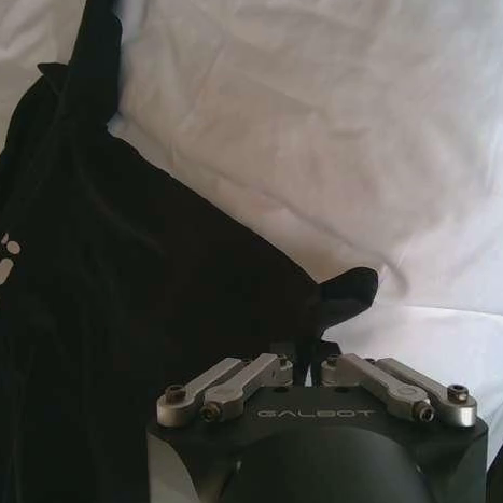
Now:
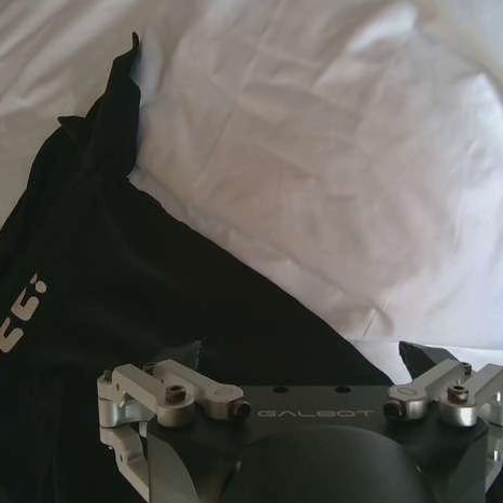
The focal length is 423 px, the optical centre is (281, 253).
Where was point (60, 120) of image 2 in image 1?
[41, 68]
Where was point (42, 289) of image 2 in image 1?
[15, 250]
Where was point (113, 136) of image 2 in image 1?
[91, 76]
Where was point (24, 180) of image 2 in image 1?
[2, 137]
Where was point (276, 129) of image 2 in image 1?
[273, 58]
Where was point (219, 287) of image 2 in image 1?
[204, 242]
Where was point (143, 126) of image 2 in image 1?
[126, 66]
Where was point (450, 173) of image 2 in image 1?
[483, 101]
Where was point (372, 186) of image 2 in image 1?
[385, 119]
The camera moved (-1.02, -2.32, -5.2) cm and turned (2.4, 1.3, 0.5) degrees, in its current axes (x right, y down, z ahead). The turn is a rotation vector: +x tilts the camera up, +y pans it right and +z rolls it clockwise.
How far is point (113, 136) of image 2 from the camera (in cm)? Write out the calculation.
Match in image 1: (91, 76)
Lens distortion: small
With the camera's turn undone = (91, 76) rotated by (-2.4, -1.3, -0.5) degrees = (81, 96)
Shift in y = 96 - 136 = -40 px
Pixels from centre = 96 - 253 = -157 px
Depth = (focal length * move down - pixels from centre * move ahead) / shift = (423 * (-2.32) - (-157) * (-5.2)) / (-40) = (-981.36 - 816.4) / (-40) = -1797.76 / (-40) = 44.9 cm
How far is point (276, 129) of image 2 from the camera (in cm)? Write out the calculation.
Match in image 1: (273, 58)
Lens distortion: small
With the camera's turn undone = (273, 58) rotated by (-2.4, -1.3, -0.5) degrees = (262, 79)
Shift in y = 79 - 129 = -50 px
Pixels from centre = 79 - 253 = -174 px
Depth = (focal length * move down - pixels from centre * move ahead) / shift = (423 * (-2.32) - (-174) * (-5.2)) / (-50) = (-981.36 - 904.8) / (-50) = -1886.16 / (-50) = 37.7 cm
